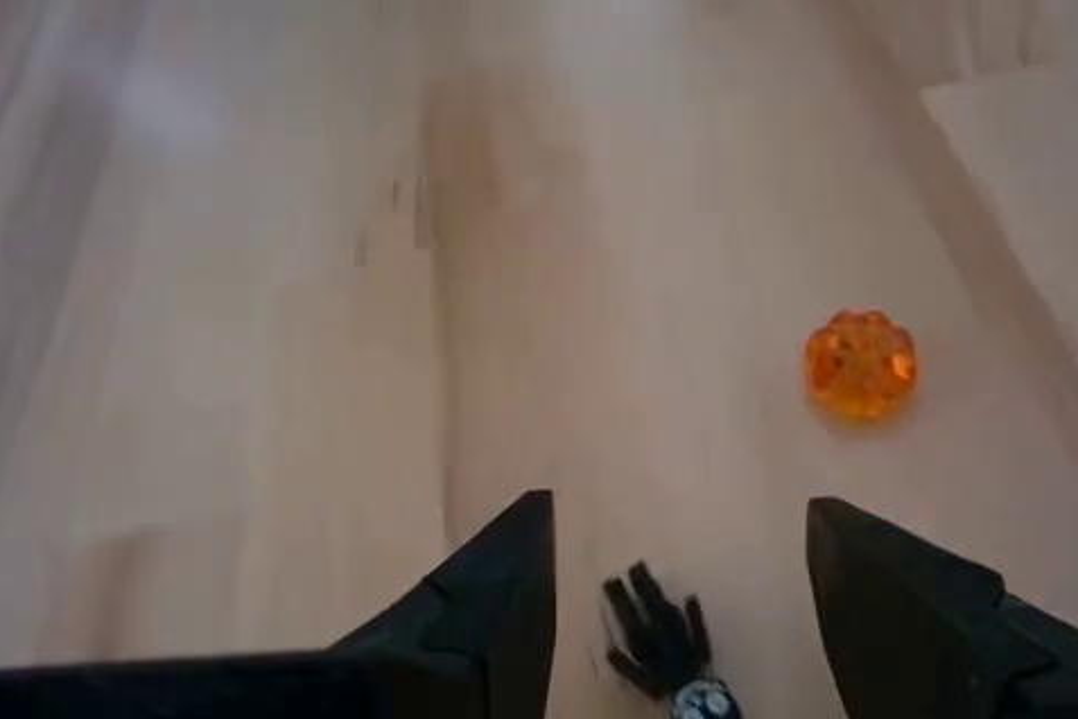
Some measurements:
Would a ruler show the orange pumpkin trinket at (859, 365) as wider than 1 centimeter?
Yes

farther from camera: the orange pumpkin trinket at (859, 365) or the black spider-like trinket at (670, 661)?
The orange pumpkin trinket

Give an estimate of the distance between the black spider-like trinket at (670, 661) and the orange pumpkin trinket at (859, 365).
7.1 centimeters

